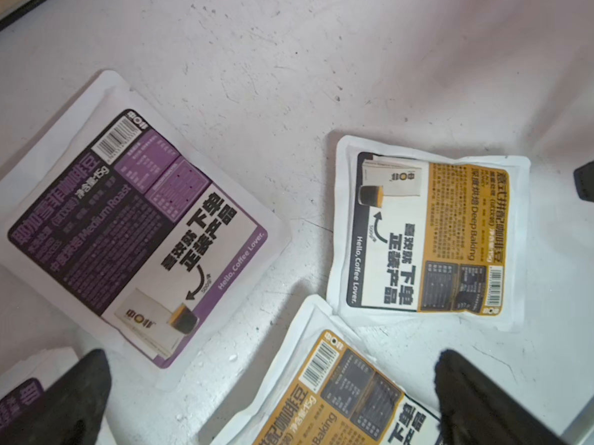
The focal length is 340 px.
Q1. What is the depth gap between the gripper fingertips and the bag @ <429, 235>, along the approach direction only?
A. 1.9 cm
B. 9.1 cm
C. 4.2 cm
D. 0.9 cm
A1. B

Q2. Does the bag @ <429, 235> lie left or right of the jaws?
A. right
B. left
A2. A

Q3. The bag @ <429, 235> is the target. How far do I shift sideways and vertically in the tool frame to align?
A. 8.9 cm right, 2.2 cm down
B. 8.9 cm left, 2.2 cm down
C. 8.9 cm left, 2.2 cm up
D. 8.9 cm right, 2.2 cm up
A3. A

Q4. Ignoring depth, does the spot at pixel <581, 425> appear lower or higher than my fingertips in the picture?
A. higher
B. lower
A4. B

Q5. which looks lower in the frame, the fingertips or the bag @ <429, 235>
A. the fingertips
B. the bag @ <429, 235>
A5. A

